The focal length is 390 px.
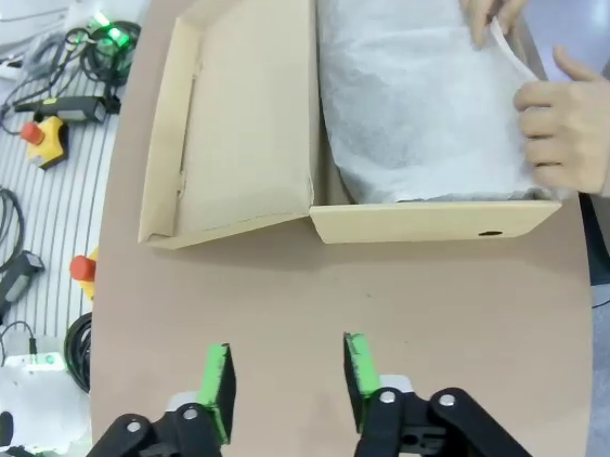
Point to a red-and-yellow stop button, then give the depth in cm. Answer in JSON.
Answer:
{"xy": [48, 139], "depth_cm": 64.3}

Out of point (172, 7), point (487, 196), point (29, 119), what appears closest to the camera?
point (487, 196)

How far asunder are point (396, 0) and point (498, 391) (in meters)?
0.43

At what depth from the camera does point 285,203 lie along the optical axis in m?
0.33

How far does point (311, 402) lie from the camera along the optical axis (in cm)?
38.0

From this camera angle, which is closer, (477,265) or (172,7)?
(477,265)

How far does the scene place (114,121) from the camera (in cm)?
68.5

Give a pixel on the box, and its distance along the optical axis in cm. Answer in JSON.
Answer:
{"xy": [431, 219], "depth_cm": 32.0}

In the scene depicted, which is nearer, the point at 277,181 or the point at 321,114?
the point at 277,181

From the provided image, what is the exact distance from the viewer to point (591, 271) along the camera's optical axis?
56.6 centimetres

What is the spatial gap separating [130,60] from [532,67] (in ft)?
2.36

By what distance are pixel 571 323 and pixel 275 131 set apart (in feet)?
1.22

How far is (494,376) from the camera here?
0.36m

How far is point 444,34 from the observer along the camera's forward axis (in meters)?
0.34

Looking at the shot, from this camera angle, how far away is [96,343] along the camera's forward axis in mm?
434

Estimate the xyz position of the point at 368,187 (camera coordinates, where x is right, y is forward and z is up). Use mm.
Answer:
(55, 337, 35)

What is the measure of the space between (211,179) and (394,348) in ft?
0.86

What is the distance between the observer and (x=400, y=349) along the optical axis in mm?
381

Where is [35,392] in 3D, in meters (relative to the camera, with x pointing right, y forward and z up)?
(-0.394, 0.450, -0.243)
